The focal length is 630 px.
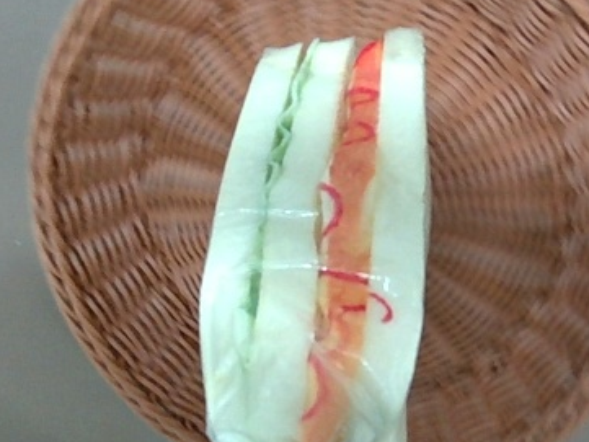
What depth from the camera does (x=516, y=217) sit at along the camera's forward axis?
30.0 cm

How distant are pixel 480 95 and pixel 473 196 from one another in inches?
1.90

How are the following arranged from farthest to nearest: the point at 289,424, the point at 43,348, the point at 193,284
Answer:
the point at 43,348 > the point at 193,284 > the point at 289,424

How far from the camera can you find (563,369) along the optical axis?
280mm

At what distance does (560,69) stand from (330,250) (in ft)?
0.588

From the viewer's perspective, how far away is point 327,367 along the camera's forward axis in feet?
0.423

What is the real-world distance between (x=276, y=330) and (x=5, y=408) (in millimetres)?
351

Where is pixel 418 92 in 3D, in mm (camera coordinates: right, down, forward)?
(34, -36, 172)

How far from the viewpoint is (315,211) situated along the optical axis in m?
0.150

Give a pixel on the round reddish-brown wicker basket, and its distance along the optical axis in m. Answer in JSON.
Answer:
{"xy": [547, 157], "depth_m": 0.290}

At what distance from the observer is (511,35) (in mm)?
280

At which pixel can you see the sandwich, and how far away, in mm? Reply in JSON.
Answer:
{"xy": [317, 300], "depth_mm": 137}

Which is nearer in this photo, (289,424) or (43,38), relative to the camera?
(289,424)

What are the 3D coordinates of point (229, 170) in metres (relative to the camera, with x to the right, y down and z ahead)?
(-0.016, -0.013, 0.163)

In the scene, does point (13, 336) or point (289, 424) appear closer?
point (289, 424)

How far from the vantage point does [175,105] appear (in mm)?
331

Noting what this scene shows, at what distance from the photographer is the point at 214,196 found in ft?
1.092

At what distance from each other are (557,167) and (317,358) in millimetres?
206

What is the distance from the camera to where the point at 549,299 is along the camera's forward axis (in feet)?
0.979
